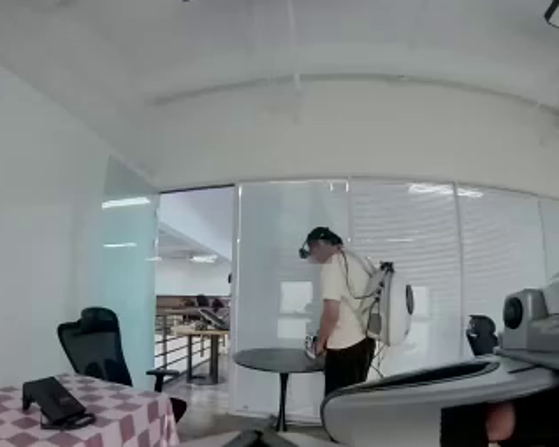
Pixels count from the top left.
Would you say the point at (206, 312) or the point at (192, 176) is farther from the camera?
the point at (206, 312)
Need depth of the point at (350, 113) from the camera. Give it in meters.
2.83 m
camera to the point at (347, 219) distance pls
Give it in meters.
2.60 m
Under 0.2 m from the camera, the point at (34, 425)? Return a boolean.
false
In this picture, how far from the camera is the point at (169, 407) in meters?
0.81 m
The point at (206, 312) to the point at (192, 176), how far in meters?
1.73 m
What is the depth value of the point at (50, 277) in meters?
1.42 m
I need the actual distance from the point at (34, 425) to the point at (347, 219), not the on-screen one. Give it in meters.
2.63 m
